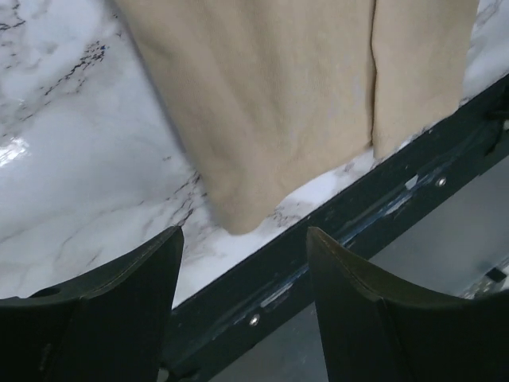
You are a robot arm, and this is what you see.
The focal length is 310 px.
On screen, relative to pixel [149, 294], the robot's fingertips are higher.
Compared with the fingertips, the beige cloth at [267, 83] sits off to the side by 13 millimeters right.
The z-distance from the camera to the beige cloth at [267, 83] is 173 millimeters.
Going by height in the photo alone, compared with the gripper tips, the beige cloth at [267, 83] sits higher.
